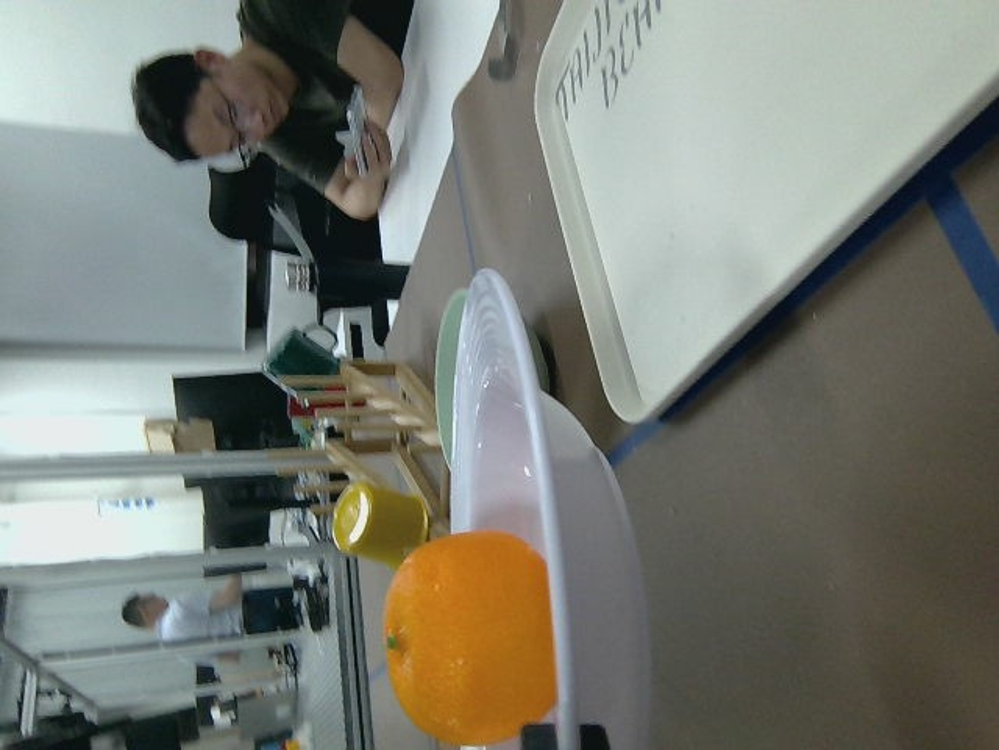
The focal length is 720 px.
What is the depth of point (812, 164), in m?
0.275
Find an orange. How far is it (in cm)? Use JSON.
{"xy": [470, 647], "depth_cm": 18.7}
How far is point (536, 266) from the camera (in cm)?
53.2
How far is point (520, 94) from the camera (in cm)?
55.1
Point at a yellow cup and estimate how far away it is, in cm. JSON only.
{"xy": [380, 522], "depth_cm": 69.1}
